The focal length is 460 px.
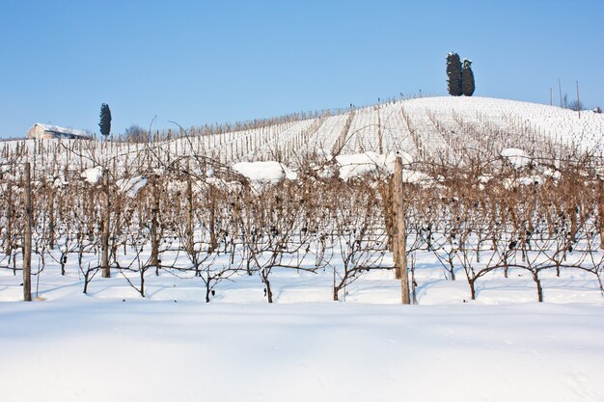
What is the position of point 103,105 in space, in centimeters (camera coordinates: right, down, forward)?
(-2308, -1112, 5325)

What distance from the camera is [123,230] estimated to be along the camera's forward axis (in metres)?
9.94

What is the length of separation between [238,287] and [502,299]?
2316 mm

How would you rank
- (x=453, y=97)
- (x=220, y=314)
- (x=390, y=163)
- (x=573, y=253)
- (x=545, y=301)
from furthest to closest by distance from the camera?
(x=453, y=97) > (x=573, y=253) > (x=390, y=163) > (x=545, y=301) > (x=220, y=314)

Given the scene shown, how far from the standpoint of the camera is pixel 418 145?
86.5 feet

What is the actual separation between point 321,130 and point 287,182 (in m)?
27.1

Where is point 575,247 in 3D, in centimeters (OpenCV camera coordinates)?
(426, 72, 712)

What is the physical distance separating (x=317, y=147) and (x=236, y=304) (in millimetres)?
24780

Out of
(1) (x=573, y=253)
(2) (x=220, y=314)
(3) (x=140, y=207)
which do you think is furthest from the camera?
(3) (x=140, y=207)

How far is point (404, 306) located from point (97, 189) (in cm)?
461

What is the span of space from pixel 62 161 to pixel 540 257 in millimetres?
24765

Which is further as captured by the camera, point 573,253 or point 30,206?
point 573,253

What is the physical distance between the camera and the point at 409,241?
8062 millimetres

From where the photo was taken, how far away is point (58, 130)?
50.9 m

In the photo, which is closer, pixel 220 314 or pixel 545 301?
pixel 220 314

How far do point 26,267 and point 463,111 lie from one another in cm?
4309

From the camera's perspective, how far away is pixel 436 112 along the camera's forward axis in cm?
4162

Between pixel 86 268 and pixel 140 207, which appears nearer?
pixel 86 268

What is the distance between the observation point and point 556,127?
3403cm

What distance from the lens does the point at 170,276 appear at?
5105 mm

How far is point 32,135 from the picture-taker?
1943 inches

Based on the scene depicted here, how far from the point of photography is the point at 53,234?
7.95 metres

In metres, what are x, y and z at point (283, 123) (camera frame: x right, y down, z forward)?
(-1.71, -7.02, 41.62)
